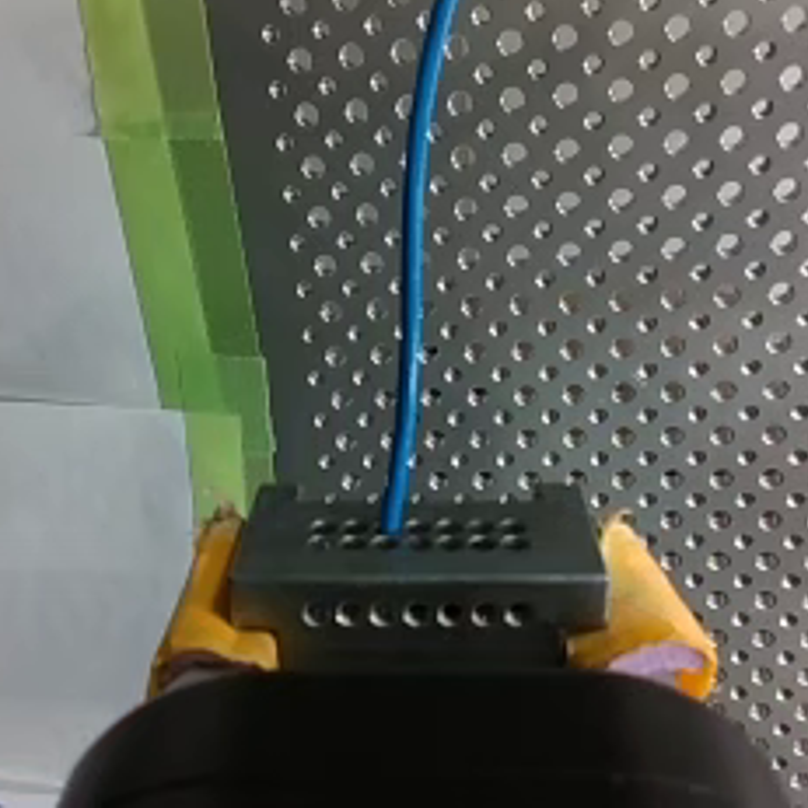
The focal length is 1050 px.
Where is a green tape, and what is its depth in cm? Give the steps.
Pixel: (166, 257)
Opposite edges: (126, 245), (236, 227)
Apparent size = √((236 − 126)² + (245 − 227)²) = 111 px
Physical size ≈ 4.9 cm
Distance from the camera = focal length × physical size / apparent size = 1050 × 4.9 / 111 = 46.4 cm
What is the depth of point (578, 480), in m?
0.46
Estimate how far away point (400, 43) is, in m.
0.40
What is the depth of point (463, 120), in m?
0.40
